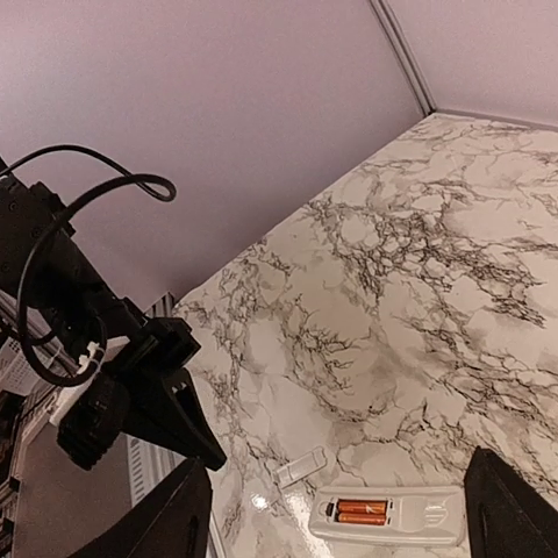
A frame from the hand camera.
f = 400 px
fingertip offset to the orange-red battery at (345, 506) - right 1.1 cm, down 21.5 cm, forward 11.8 cm
